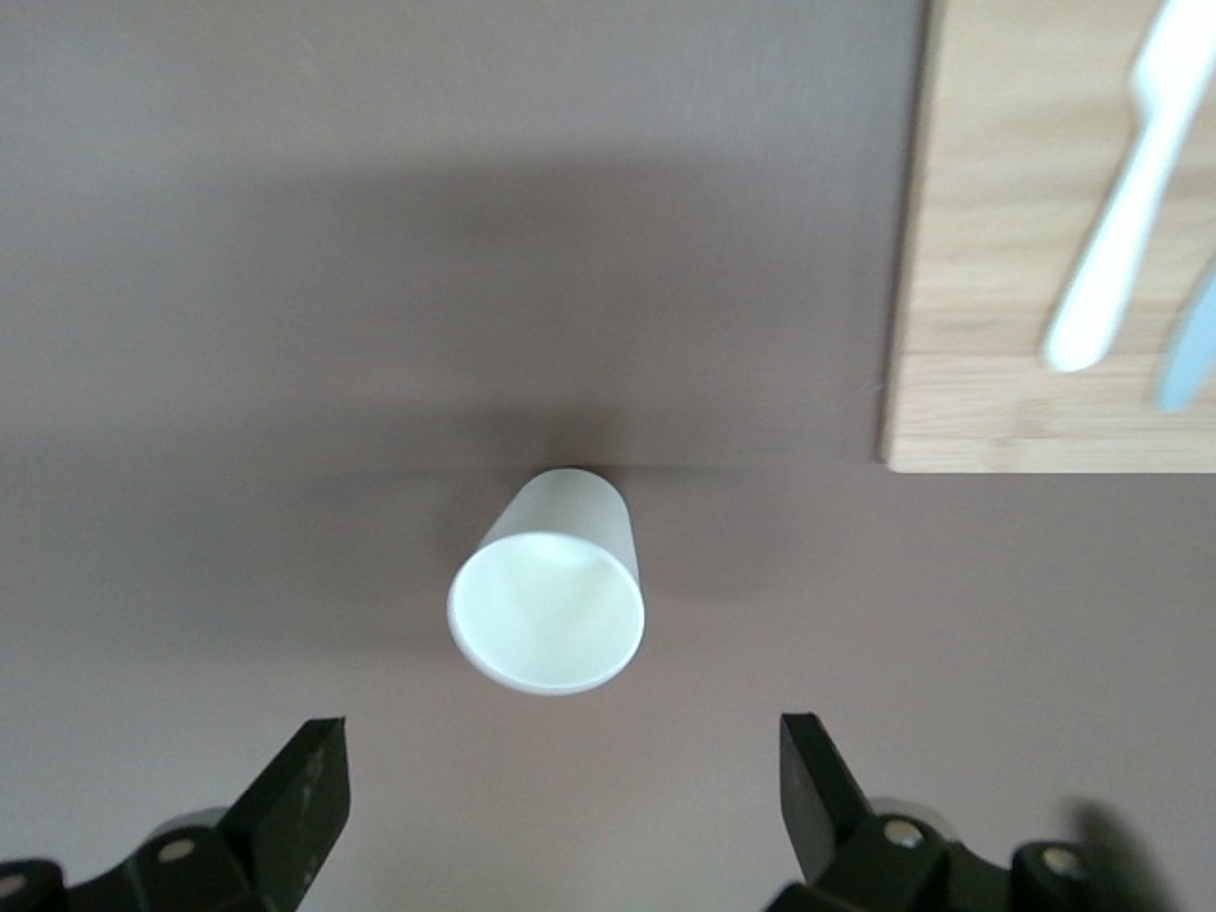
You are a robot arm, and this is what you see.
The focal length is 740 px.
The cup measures 7.4 cm across.
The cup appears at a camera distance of 32.1 cm.
